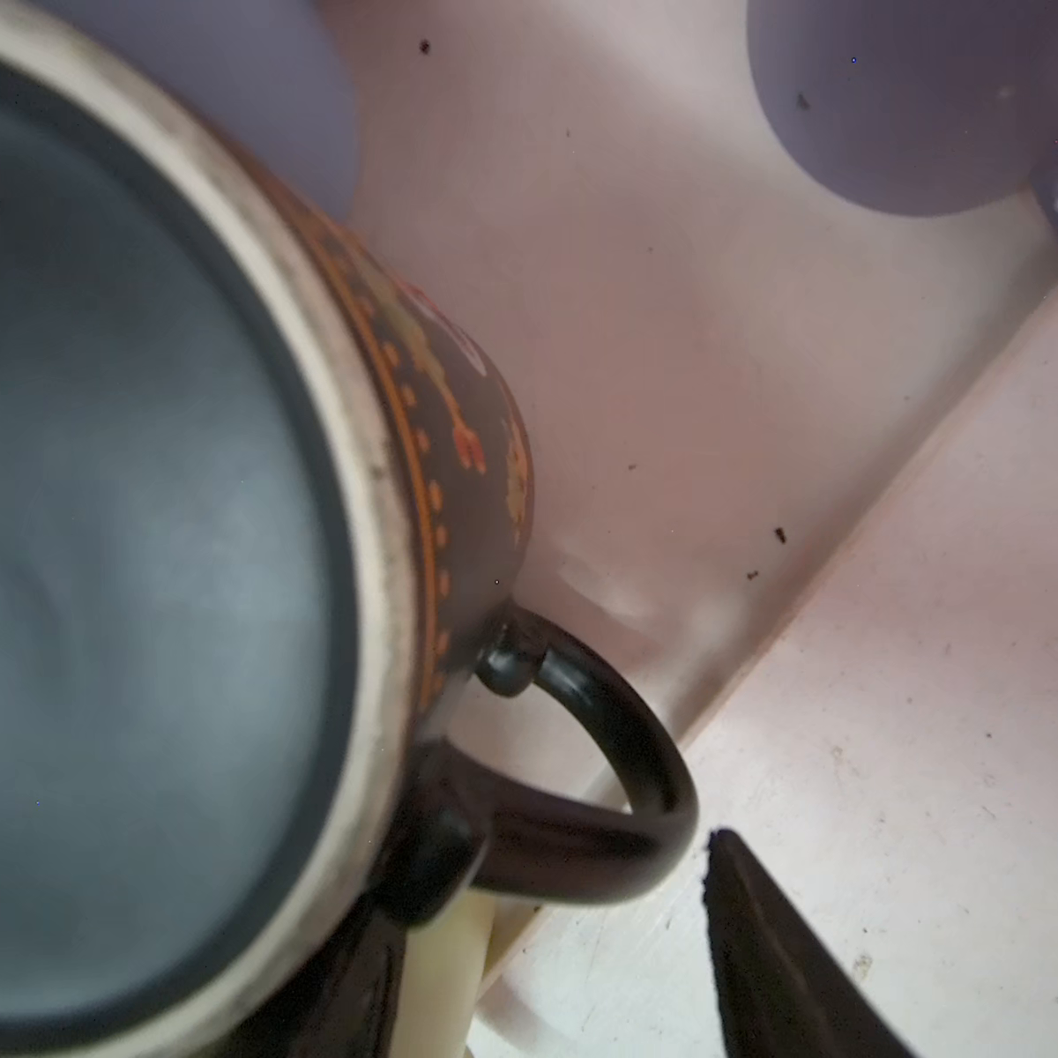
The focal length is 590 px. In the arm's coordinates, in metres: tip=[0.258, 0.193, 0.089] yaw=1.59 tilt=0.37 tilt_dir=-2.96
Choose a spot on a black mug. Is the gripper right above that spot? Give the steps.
Black mug: pixel (135, 465)
Where the gripper would land: (537, 864)
Gap right in the picture: about -0.035 m
Gap up in the picture: about 0.060 m
Picture right, in the arm's axes = (cos(yaw), sin(yaw)) = (cos(1.59), sin(1.59)) = (-0.019, 1.000)
Picture up, in the arm's axes = (-sin(yaw), cos(yaw)) = (-1.000, -0.019)
Move = gap right * picture right + gap up * picture up = -0.035 * (-0.019, 1.000) + 0.060 * (-1.000, -0.019) = (-0.059, -0.036) m
New position = tip + move = (0.258, 0.193) + (-0.059, -0.036) = (0.199, 0.157) m
Length of the move = sqrt((-0.059)^2 + (-0.036)^2) = 0.069 m
Lined up (within 0.02 m)? 0.069 >= 0.02, so no
